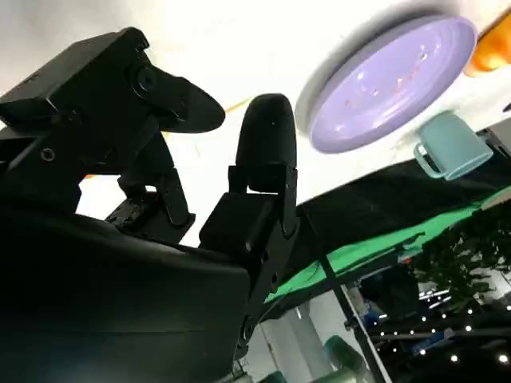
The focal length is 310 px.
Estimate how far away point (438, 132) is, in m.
0.52
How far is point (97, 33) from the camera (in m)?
0.19
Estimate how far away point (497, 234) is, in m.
3.66
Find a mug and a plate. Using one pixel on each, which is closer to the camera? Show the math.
Mug: pixel (451, 147), depth ~ 50.4 cm
Plate: pixel (391, 80), depth ~ 35.9 cm
Comparison: 35.9 < 50.4
Closer: plate
